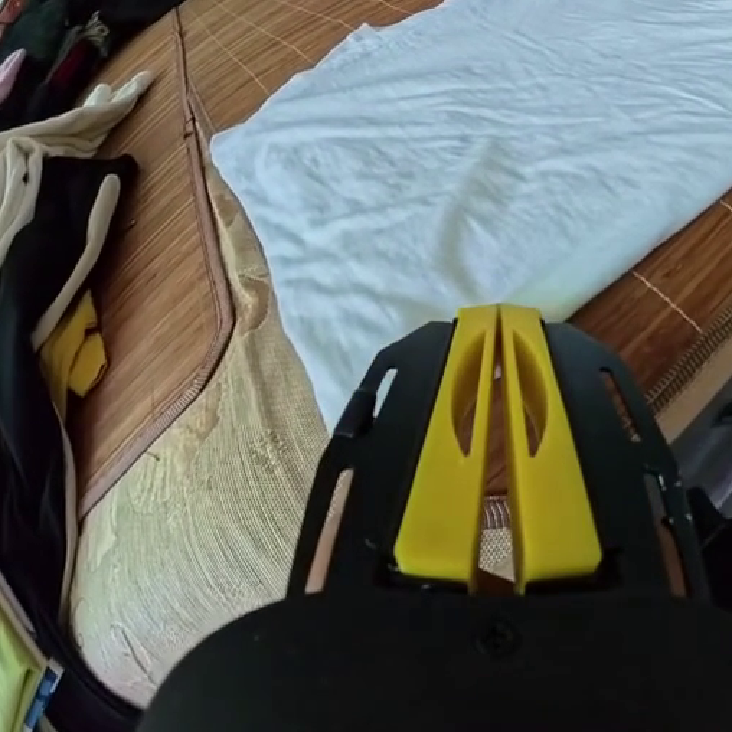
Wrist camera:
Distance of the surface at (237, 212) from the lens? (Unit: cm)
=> ~41.8 cm
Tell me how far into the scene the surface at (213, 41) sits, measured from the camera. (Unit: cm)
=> ~72.9 cm
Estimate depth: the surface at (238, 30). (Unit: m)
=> ~0.693 m
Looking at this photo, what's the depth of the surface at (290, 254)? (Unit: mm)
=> ~328 mm
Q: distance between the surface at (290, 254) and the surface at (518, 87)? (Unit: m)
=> ~0.260 m
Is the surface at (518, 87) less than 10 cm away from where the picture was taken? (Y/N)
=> N
